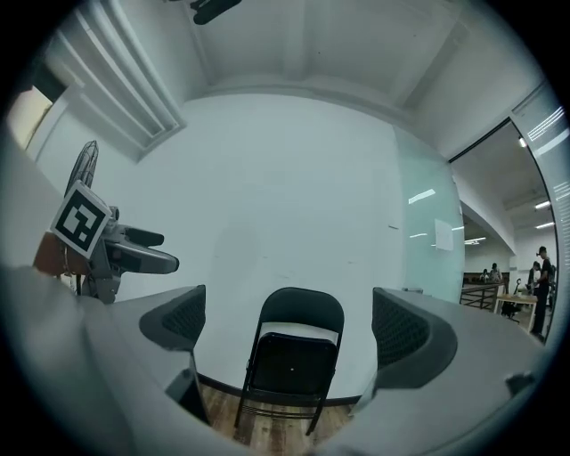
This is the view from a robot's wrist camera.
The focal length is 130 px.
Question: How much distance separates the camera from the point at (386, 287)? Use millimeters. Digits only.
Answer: 694

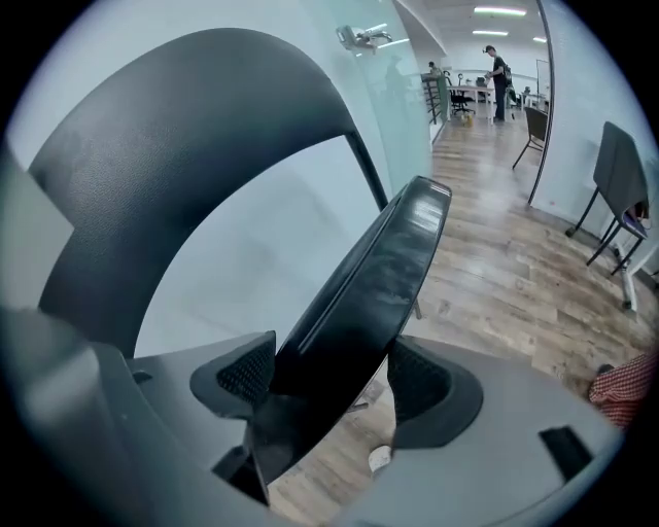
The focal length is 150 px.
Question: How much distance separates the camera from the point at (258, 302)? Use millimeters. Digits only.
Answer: 441

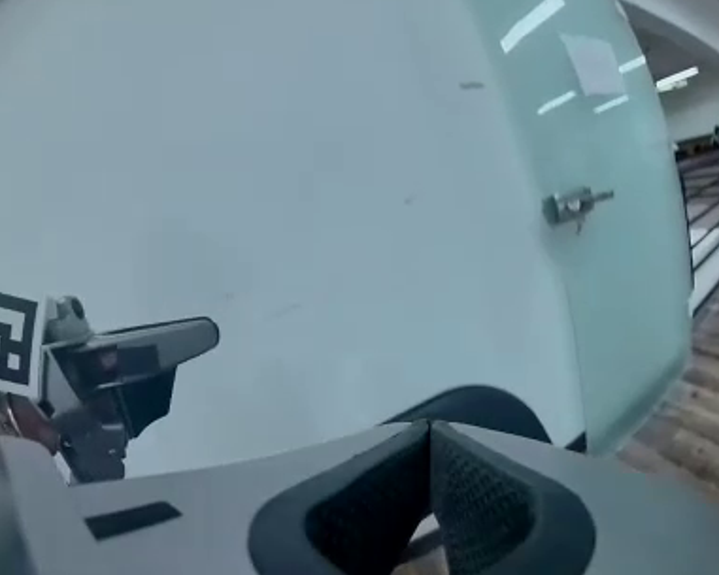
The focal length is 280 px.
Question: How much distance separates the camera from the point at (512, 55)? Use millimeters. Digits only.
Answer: 649

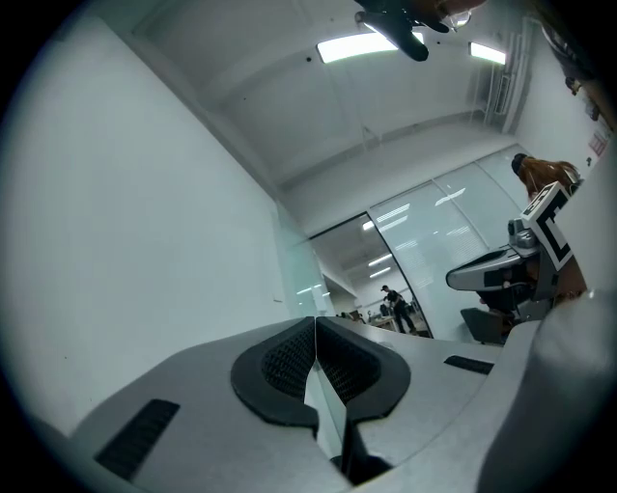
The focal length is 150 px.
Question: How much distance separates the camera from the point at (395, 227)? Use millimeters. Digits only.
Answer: 1651

